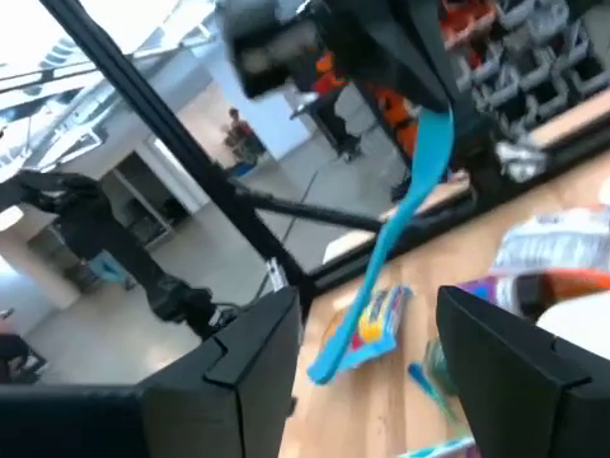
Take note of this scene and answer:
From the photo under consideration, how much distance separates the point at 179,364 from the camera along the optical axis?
66 mm

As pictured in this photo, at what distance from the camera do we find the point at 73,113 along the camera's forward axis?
474.1 cm

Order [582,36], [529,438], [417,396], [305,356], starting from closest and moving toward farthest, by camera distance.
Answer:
[529,438], [417,396], [305,356], [582,36]

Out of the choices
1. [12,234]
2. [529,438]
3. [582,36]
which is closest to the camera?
[529,438]

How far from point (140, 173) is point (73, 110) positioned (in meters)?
0.98

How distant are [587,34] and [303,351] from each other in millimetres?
2046

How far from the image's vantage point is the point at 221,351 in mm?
69

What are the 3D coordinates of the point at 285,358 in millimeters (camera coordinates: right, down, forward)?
(-4, 27, 87)

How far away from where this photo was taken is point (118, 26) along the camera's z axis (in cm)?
427.0

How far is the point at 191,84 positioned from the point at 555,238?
523.8cm

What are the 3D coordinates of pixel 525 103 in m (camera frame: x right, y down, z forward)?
(1.077, -0.611, 1.946)

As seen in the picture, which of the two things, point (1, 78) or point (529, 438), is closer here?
point (529, 438)

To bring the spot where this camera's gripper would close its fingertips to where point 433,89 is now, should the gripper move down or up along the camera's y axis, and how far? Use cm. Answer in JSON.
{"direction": "up", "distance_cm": 9.3}

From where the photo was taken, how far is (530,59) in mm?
1897

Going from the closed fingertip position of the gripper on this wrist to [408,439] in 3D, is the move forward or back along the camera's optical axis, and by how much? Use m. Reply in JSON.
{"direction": "forward", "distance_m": 0.274}

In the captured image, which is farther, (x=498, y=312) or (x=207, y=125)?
(x=207, y=125)

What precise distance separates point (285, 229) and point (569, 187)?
3.54 m

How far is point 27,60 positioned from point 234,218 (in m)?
4.08

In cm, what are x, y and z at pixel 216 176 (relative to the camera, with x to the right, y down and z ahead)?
(-13.7, -8.2, 65.4)

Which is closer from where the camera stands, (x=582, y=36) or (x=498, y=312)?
(x=498, y=312)

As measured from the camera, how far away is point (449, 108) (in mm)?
216

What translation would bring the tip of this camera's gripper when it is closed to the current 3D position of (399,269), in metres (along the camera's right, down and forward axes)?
(0.131, 0.043, 0.526)

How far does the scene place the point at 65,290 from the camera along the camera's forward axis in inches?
193.96

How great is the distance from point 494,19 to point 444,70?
200.9 centimetres

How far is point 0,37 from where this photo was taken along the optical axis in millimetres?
3487

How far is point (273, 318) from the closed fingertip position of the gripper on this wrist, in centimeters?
3.4

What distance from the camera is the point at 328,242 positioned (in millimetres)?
3144
